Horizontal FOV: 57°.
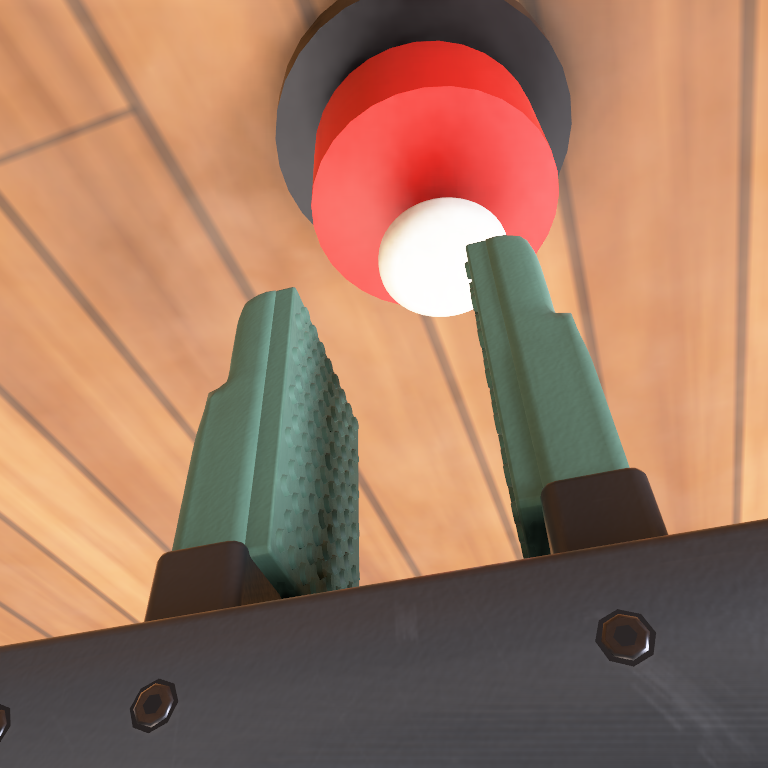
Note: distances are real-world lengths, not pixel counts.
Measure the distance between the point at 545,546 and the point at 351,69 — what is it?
0.161 metres

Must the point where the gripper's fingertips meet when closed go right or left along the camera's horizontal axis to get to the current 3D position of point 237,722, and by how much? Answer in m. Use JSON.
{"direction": "left", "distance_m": 0.017}

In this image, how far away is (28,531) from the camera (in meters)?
0.370

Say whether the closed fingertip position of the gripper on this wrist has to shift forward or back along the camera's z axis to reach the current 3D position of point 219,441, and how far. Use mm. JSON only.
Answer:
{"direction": "back", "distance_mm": 34}

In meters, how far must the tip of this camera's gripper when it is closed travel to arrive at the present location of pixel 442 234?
0.042

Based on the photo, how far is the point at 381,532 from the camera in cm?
38.4

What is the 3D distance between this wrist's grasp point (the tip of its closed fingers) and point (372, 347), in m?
0.159

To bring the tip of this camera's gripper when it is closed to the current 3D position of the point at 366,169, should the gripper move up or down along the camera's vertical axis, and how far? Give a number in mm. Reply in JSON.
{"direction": "up", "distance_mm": 47}

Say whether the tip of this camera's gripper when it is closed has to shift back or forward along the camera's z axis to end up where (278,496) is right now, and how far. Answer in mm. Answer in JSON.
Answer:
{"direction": "back", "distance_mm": 41}

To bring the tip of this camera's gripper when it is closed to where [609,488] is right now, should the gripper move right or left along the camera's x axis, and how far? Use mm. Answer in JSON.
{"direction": "right", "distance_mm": 20}

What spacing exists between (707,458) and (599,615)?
0.322 metres

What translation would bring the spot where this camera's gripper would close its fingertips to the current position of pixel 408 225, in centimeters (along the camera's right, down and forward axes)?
(0.2, -2.9, 3.1)

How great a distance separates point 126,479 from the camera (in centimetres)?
34.3

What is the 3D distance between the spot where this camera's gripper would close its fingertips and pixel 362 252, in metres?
0.071

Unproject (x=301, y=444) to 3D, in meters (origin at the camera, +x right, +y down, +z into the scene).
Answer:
(-0.012, 0.009, 0.105)

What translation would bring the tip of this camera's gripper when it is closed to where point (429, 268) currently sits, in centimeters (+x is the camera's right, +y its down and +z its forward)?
(0.7, -2.0, 3.8)

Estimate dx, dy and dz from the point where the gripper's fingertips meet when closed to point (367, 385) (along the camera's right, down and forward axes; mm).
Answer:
(-11, 8, 174)

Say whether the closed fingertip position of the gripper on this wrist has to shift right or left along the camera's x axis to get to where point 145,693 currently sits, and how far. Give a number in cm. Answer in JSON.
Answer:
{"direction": "left", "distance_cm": 2.7}

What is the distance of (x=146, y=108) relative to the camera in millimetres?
217
